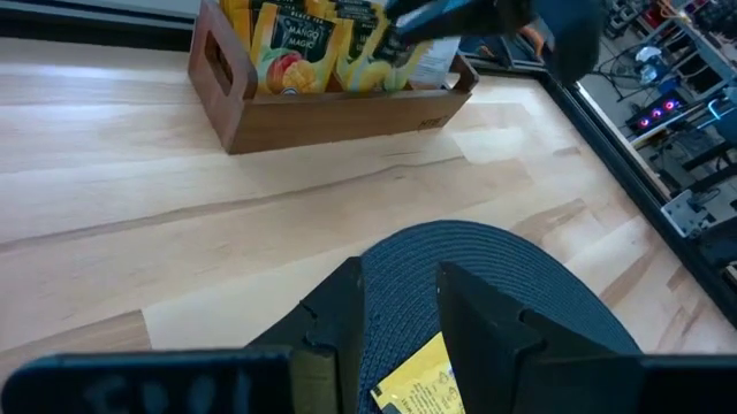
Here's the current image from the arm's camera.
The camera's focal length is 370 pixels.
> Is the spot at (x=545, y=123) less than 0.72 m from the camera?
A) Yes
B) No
A)
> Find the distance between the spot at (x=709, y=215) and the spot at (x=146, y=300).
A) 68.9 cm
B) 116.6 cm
A)
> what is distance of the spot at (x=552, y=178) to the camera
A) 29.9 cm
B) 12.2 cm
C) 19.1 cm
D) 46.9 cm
D)
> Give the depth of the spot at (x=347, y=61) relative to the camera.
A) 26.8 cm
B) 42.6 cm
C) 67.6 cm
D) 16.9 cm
A)
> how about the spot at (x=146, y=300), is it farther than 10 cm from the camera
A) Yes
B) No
A)
